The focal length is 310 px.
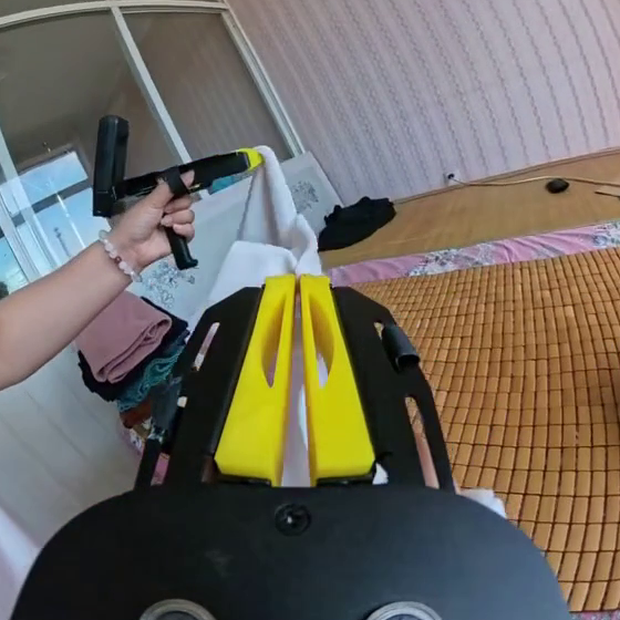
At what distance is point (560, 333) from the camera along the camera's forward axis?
50.2 cm

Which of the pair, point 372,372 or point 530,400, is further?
point 530,400

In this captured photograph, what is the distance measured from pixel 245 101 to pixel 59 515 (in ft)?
8.20

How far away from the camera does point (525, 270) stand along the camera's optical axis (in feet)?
2.34

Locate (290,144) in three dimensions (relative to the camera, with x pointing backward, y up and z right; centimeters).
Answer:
(-191.9, 112.0, -12.6)

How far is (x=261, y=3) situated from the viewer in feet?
4.51

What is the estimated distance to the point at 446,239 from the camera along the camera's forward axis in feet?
3.58

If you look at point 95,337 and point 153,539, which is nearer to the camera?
point 153,539

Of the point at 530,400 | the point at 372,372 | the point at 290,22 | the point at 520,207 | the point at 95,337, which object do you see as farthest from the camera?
the point at 290,22

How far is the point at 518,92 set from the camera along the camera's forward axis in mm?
1136

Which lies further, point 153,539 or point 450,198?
point 450,198

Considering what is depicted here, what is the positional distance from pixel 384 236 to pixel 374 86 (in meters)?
0.94

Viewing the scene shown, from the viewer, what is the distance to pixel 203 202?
4.491 feet

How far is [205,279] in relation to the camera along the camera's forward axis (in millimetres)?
1338

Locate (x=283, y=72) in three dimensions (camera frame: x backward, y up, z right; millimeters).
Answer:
(-1653, 1541, -157)

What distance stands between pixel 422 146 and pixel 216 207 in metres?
1.23

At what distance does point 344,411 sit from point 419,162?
1.94 metres

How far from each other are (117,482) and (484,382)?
58.10 inches

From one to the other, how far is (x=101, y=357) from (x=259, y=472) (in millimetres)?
796

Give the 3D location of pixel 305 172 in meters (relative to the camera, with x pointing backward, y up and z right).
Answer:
(-1.866, 0.880, -0.028)

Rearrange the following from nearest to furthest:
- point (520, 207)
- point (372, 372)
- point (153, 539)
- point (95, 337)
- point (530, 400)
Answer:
point (153, 539)
point (372, 372)
point (530, 400)
point (95, 337)
point (520, 207)

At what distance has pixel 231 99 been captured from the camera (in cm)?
163.0

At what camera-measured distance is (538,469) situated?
0.34 m
